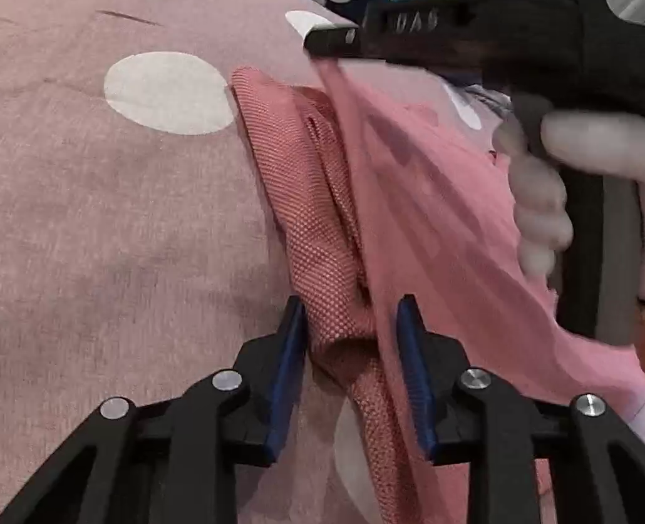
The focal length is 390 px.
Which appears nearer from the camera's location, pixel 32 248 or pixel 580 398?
pixel 580 398

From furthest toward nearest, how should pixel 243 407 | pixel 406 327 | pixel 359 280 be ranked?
pixel 359 280, pixel 406 327, pixel 243 407

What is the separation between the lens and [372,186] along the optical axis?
0.158 metres

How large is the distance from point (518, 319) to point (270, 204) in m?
0.136

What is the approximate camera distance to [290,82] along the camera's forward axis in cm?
21.6

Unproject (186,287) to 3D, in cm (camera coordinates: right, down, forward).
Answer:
(-4.2, 0.9, 11.5)

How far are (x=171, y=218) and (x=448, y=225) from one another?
0.132 metres

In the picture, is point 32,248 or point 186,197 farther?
point 186,197

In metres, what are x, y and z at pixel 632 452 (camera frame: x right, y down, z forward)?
(0.059, 0.041, 0.051)

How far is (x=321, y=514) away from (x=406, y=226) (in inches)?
4.84

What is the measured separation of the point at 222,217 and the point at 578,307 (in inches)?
5.60

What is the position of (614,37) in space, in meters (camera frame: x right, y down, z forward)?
(0.087, -0.064, 0.076)

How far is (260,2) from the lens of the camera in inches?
10.72

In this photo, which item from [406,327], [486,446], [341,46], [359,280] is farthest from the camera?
[341,46]

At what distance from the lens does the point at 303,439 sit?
0.353 ft

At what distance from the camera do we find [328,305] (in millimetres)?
122

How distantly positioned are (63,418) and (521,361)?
0.613 feet

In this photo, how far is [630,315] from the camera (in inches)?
4.69

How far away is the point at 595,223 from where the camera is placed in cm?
11.8

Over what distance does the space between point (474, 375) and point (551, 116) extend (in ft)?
0.299

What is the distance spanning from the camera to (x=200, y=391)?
3.25 inches

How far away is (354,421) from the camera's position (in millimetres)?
120

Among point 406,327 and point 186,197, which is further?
point 186,197
